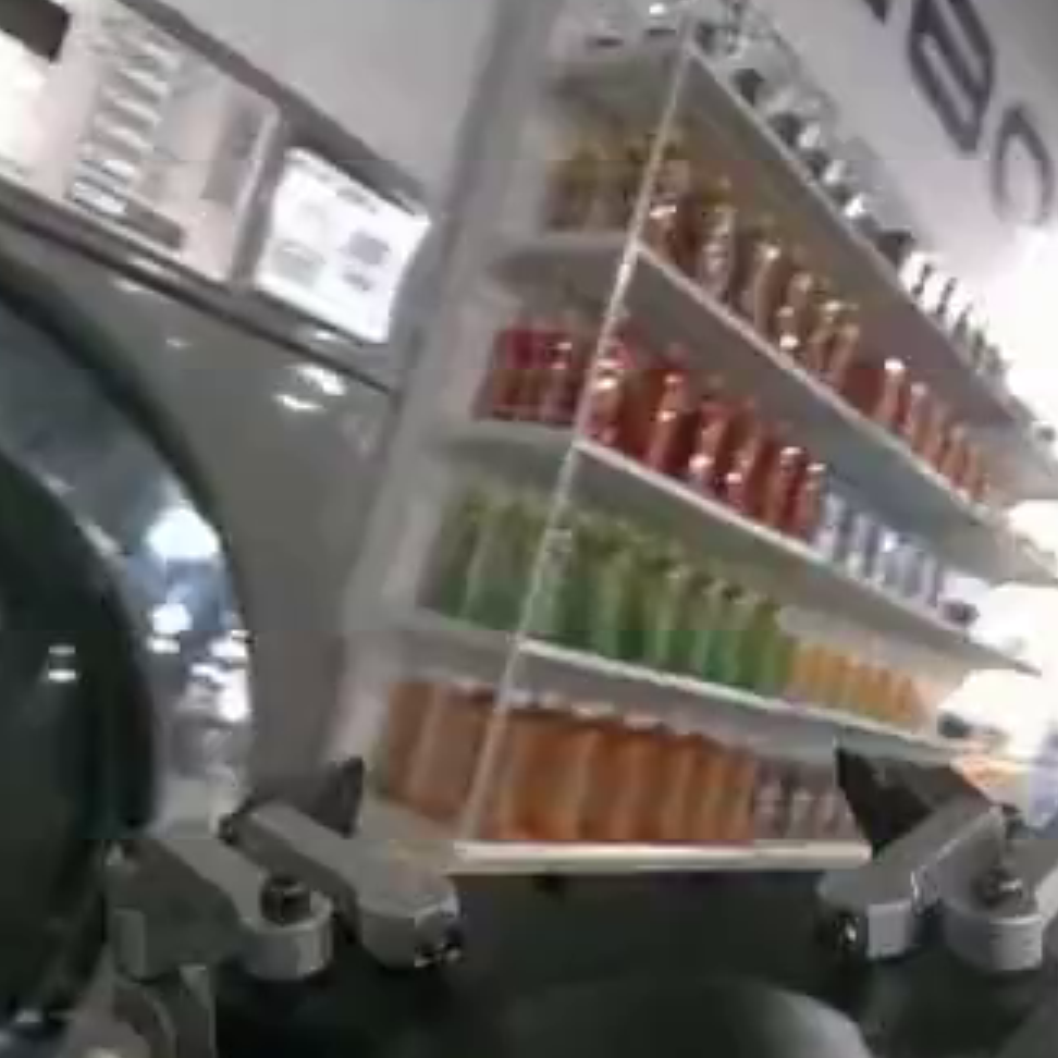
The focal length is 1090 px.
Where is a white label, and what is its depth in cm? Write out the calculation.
Location: (344, 233)
Opposite edges: (311, 316), (360, 185)
Span in the image = sqrt((360 - 311)^2 + (316 - 185)^2) = 140 px
Real span: about 8.7 cm
Depth = focal length * real span / span in the image = 1090 * 8.7 / 140 = 67.7 cm
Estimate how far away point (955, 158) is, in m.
3.37
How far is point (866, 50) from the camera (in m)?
2.87
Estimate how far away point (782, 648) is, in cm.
233.0
